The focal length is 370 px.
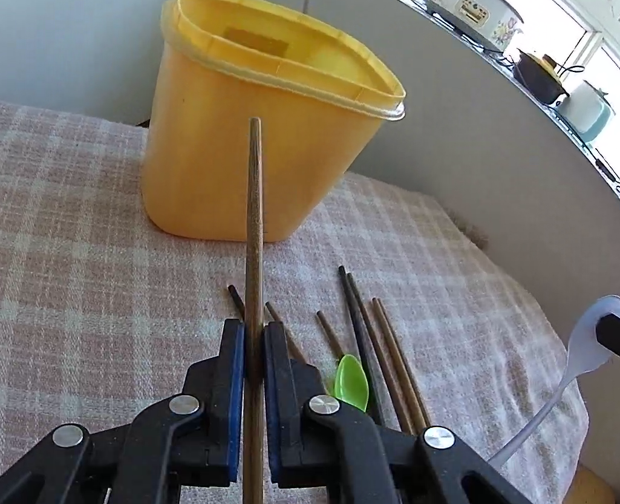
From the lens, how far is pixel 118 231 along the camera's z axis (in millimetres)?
215

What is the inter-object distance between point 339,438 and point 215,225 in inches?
7.27

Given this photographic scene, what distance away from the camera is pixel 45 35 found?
233 mm

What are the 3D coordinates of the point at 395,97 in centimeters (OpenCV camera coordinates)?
(4.9, -8.2, 18.6)

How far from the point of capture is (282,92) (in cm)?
15.8

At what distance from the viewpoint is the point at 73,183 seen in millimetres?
217

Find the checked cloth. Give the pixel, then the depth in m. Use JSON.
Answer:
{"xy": [6, 279], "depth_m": 0.155}

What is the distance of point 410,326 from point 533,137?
11.95 inches

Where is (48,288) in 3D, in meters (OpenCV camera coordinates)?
(-0.142, 0.022, 0.168)

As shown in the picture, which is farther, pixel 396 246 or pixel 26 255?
pixel 396 246

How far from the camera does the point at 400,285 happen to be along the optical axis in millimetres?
322

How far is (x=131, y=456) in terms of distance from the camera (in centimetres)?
5.8

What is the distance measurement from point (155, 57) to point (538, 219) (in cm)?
56.6

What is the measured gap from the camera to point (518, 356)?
33.9 centimetres

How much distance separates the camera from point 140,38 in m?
0.363

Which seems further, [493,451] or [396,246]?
[396,246]

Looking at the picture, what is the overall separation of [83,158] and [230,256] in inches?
5.28

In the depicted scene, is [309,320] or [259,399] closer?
[259,399]
